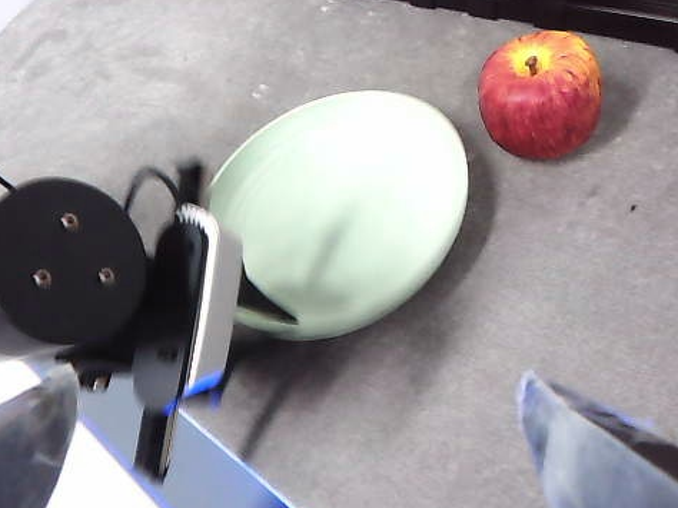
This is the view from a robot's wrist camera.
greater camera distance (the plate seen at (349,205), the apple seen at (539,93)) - the plate
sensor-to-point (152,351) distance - 26.4 centimetres
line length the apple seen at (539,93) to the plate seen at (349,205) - 14.7 centimetres
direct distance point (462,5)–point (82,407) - 41.8 centimetres
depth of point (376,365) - 39.2 centimetres
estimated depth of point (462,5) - 51.5 centimetres
